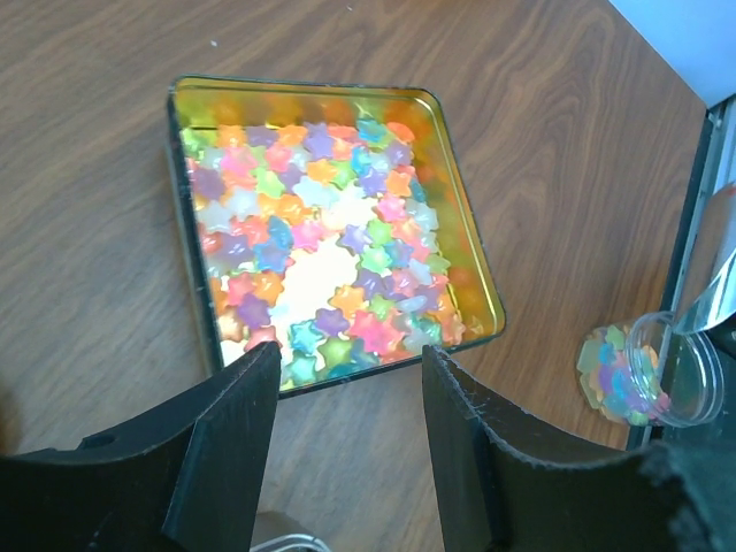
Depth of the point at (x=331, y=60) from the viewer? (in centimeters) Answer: 34.0 cm.
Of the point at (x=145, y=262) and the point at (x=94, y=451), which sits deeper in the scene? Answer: The point at (x=145, y=262).
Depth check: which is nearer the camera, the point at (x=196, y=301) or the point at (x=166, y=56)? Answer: The point at (x=196, y=301).
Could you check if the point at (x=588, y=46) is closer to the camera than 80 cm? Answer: Yep.
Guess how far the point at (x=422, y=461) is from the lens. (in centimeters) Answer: 28.2 cm.
